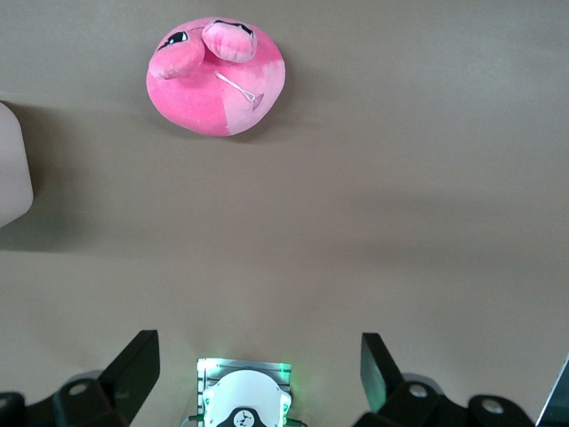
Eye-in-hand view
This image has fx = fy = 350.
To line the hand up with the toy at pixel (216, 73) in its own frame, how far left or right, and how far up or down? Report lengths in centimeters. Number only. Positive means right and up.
-6.6, 19.3
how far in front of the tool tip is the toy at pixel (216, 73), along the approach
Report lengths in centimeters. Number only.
24.9
